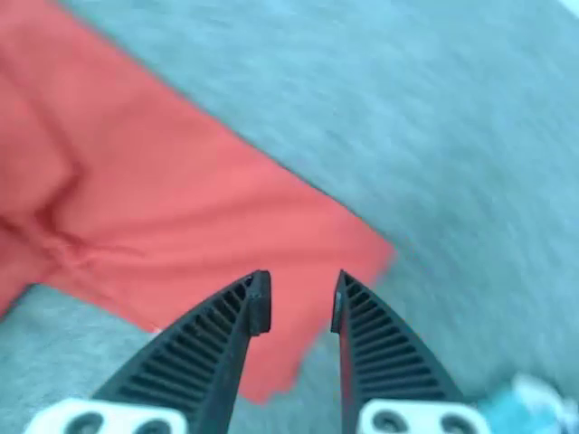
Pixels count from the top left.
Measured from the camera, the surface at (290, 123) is 293 millimetres away.
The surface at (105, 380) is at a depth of 274 millimetres.
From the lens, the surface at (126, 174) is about 272 millimetres away.
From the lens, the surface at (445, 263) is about 320 millimetres away.
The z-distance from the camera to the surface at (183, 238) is 280 millimetres.
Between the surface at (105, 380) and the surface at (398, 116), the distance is 279 millimetres.
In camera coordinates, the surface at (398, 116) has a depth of 310 millimetres.
